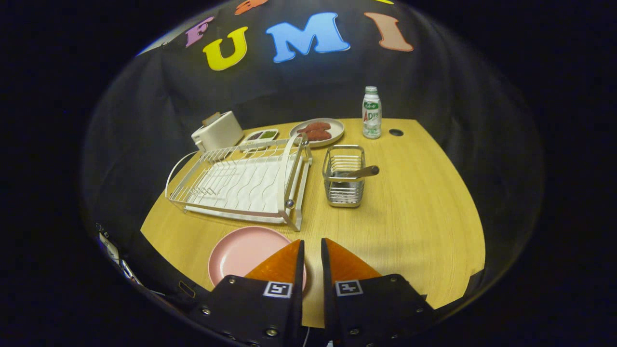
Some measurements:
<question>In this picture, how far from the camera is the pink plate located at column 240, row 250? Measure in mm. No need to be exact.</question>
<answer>About 249 mm.</answer>
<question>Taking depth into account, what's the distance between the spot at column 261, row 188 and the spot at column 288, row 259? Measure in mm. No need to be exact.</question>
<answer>About 309 mm.</answer>
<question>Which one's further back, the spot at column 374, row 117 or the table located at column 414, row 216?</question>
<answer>The spot at column 374, row 117.</answer>
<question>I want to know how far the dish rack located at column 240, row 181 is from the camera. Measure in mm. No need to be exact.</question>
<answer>About 425 mm.</answer>
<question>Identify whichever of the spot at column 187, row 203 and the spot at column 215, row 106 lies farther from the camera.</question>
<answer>The spot at column 215, row 106.</answer>
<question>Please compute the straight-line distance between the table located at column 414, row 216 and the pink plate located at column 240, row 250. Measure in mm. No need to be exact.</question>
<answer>About 339 mm.</answer>
